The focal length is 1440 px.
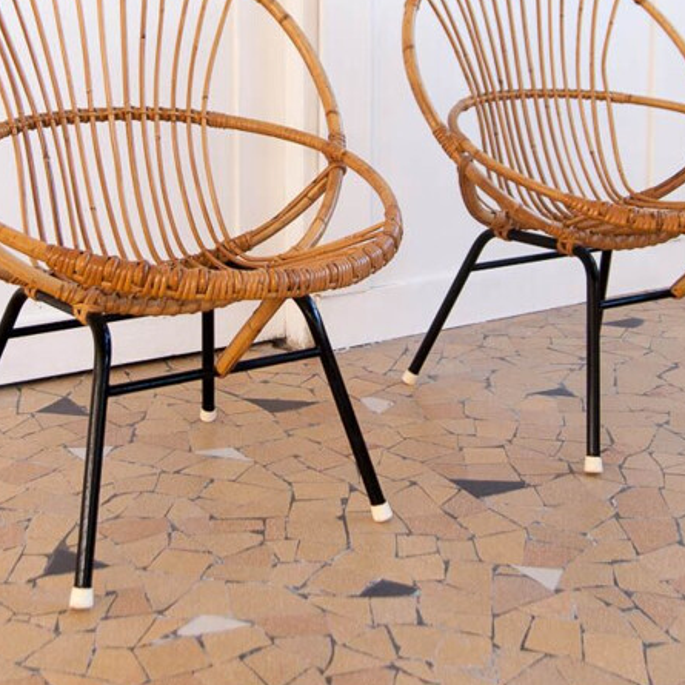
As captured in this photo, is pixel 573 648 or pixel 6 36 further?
pixel 6 36

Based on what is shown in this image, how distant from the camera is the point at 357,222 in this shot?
2.92 meters

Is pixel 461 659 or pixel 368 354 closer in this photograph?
pixel 461 659

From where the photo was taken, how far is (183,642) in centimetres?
167

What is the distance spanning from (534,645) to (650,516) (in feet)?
1.54

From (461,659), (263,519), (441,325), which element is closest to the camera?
(461,659)

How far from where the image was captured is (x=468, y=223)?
10.2ft

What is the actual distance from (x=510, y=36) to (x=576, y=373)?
0.67 m

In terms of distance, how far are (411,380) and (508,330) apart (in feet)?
1.62

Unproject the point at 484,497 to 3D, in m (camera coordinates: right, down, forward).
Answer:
(0.21, 0.23, 2.14)

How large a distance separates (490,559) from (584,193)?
99 cm

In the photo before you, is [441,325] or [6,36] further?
[441,325]

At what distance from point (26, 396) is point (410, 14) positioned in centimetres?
96

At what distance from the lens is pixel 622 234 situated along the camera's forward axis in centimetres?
231

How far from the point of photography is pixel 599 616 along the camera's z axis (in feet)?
5.73

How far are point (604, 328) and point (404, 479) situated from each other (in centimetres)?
107

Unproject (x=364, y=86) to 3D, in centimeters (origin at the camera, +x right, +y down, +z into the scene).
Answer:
(4, -50, 287)

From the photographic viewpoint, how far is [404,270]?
3.06 m

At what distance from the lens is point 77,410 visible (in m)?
2.53

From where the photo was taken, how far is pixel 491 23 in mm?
2944

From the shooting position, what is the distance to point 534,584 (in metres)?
1.84

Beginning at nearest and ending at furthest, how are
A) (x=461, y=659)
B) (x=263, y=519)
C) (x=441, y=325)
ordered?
1. (x=461, y=659)
2. (x=263, y=519)
3. (x=441, y=325)

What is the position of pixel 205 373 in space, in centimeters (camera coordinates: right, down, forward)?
(-19, 4, 199)
